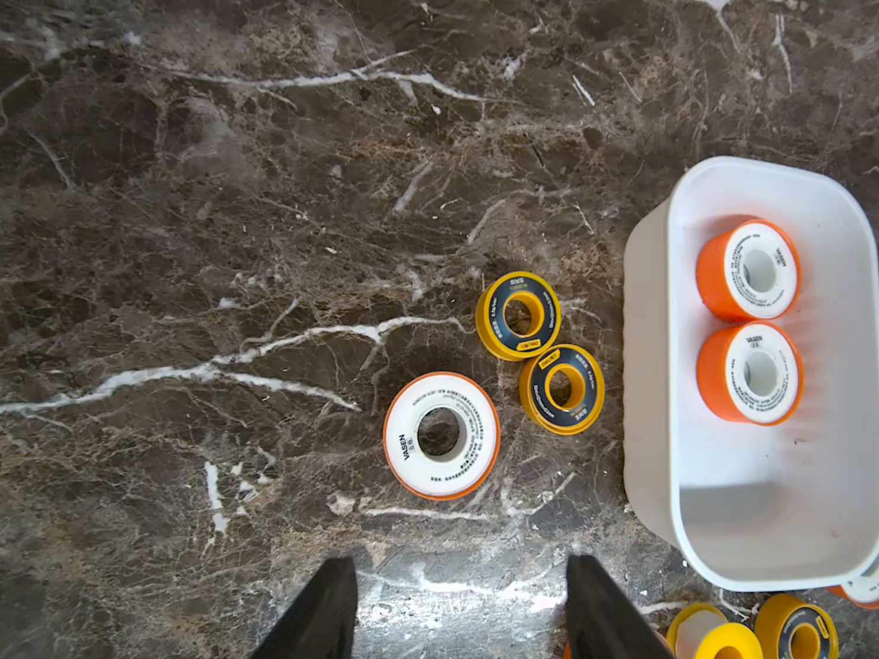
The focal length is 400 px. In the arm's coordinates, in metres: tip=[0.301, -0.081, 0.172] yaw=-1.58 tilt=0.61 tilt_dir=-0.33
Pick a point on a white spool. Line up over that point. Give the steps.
White spool: at (445, 475)
Spot straight below the gripper: (406, 469)
Offset right in the picture ≈ 0.023 m
Offset up in the picture ≈ -0.004 m
Picture right, in the arm's axes = (cos(yaw), sin(yaw)) = (cos(-1.58), sin(-1.58)) = (-0.009, -1.000)
Picture up, in the arm's axes = (-sin(yaw), cos(yaw)) = (1.000, -0.009)
Move = offset right × picture right + offset up × picture up = 0.023 × (-0.009, -1.000) + (-0.004) × (1.000, -0.009) = (-0.004, -0.023) m
Goal = tip + move = (0.301, -0.081) + (-0.004, -0.023) = (0.297, -0.104) m
Length of the move = √((-0.004)² + (-0.023)²) = 0.023 m
Already lined up (within 0.02 m)? 0.023 ≥ 0.02, so no
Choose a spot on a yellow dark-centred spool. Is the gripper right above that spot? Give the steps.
Yellow dark-centred spool: at (523, 287)
Spot straight below the gripper: (406, 469)
Offset right in the picture ≈ 0.077 m
Offset up in the picture ≈ 0.108 m
Picture right, in the arm's axes = (cos(yaw), sin(yaw)) = (cos(-1.58), sin(-1.58)) = (-0.009, -1.000)
Picture up, in the arm's axes = (-sin(yaw), cos(yaw)) = (1.000, -0.009)
Move = offset right × picture right + offset up × picture up = 0.077 × (-0.009, -1.000) + 0.108 × (1.000, -0.009) = (0.107, -0.078) m
Goal = tip + move = (0.301, -0.081) + (0.107, -0.078) = (0.408, -0.159) m
Length of the move = √(0.107² + (-0.078)²) = 0.132 m
Lined up (within 0.02 m)? 0.132 ≥ 0.02, so no
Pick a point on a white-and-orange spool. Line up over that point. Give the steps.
White-and-orange spool: at (750, 260)
Spot straight below the gripper: (406, 469)
Offset right in the picture ≈ 0.258 m
Offset up in the picture ≈ 0.135 m
Picture right, in the arm's axes = (cos(yaw), sin(yaw)) = (cos(-1.58), sin(-1.58)) = (-0.009, -1.000)
Picture up, in the arm's axes = (-sin(yaw), cos(yaw)) = (1.000, -0.009)
Move = offset right × picture right + offset up × picture up = 0.258 × (-0.009, -1.000) + 0.135 × (1.000, -0.009) = (0.133, -0.259) m
Goal = tip + move = (0.301, -0.081) + (0.133, -0.259) = (0.434, -0.340) m
Length of the move = √(0.133² + (-0.259)²) = 0.291 m
Already lined up (within 0.02 m)? 0.291 ≥ 0.02, so no
